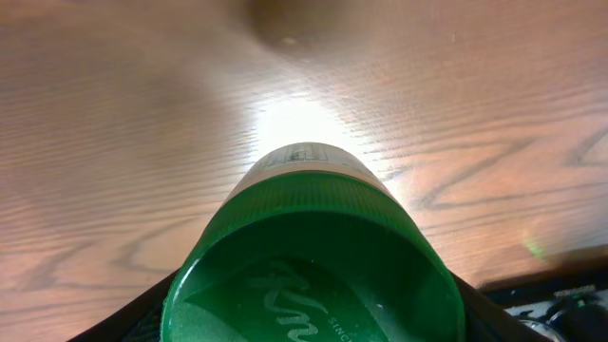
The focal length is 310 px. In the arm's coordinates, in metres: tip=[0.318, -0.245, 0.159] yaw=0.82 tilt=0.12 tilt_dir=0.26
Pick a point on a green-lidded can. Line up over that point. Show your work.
Green-lidded can: at (313, 267)
Spot straight below the gripper: (284, 108)
Gap right in the image ≈ 0.001 m
Gap up in the image ≈ 0.028 m, after correcting for the viewing angle (in raw pixels, the point is below the landing spot)
Image right, in the arm's axes = (cos(yaw), sin(yaw)) = (cos(0.82), sin(0.82)) = (0.682, 0.731)
Image up, in the arm's axes = (-sin(yaw), cos(yaw)) = (-0.731, 0.682)
Move = gap right × image right + gap up × image up = 0.001 × (0.682, 0.731) + 0.028 × (-0.731, 0.682) = (-0.020, 0.020) m
Target = tip + move = (0.318, -0.245) + (-0.020, 0.020) = (0.298, -0.225) m
Length of the move = √((-0.020)² + 0.020²) = 0.028 m
Lined up before moving (within 0.02 m)? 0.028 ≥ 0.02, so no
